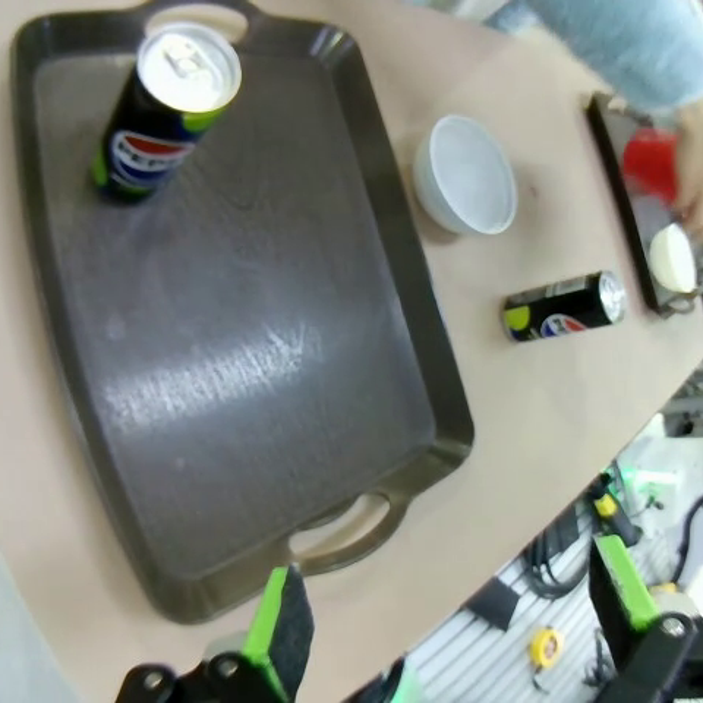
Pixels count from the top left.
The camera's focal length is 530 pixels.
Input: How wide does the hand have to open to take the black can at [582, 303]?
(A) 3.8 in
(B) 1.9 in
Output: B
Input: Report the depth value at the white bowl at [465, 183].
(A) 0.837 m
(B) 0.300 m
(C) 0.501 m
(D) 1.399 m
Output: C
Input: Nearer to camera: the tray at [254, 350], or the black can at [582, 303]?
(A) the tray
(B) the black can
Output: A
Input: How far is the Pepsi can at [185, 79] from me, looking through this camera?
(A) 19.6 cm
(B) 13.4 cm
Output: A
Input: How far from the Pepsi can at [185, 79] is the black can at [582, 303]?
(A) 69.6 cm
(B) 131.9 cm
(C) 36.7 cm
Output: C
